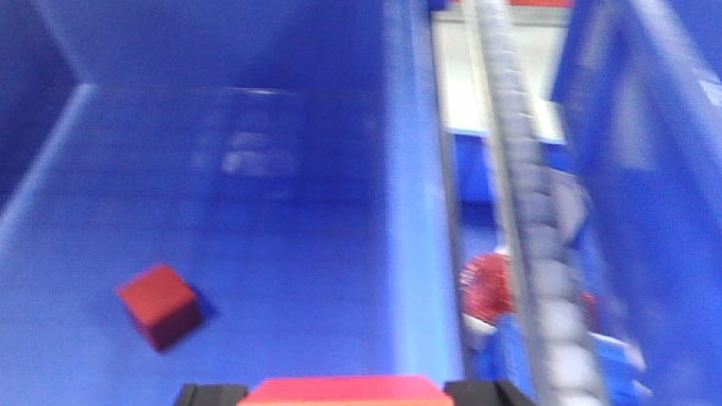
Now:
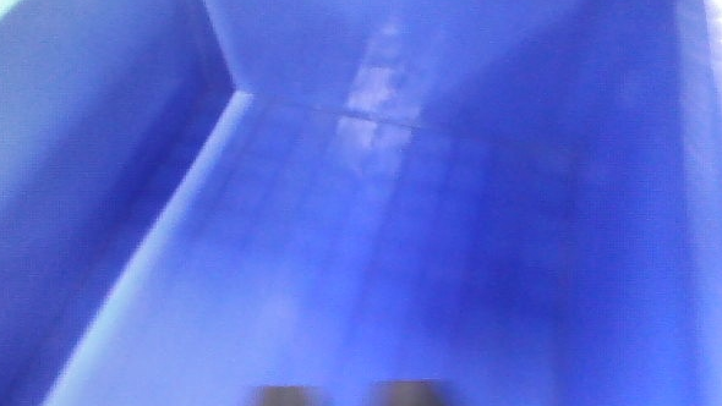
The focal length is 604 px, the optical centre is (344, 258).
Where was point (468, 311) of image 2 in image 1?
[299, 215]
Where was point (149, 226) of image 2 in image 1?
[15, 201]
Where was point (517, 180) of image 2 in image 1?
[331, 116]
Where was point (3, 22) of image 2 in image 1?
out of view
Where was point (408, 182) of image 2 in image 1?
[241, 132]
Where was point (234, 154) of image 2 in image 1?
[86, 135]
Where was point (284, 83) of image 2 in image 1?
[121, 69]
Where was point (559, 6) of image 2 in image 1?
out of view
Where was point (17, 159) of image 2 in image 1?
out of view
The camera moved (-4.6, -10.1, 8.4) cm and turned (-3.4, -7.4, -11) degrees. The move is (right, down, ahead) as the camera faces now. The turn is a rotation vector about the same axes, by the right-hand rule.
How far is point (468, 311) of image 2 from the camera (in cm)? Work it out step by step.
Same point in image 1: (299, 215)
Lens distortion: small
Without the rotation = (299, 215) rotated by (3.4, 7.4, 11) degrees = (389, 179)
Disparity in y = 179 - 311 = -132 px
Pixels from centre = 179 - 258 = -79 px
Depth = (focal length · move down - pixels from centre · move ahead) / disparity = (604 · (-10.1) - (-79) · 8.4) / (-132) = (-6100.4 - (-663.6)) / (-132) = -5436.8 / (-132) = 41.2 cm
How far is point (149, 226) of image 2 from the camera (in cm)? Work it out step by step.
Same point in image 1: (15, 201)
Lens distortion: small
Without the rotation = (15, 201) rotated by (3.4, 7.4, 11) degrees = (126, 117)
Disparity in y = 117 - 226 = -109 px
Pixels from centre = 117 - 258 = -141 px
Depth = (focal length · move down - pixels from centre · move ahead) / disparity = (604 · (-10.1) - (-141) · 8.4) / (-109) = (-6100.4 - (-1184.4)) / (-109) = -4916 / (-109) = 45.1 cm
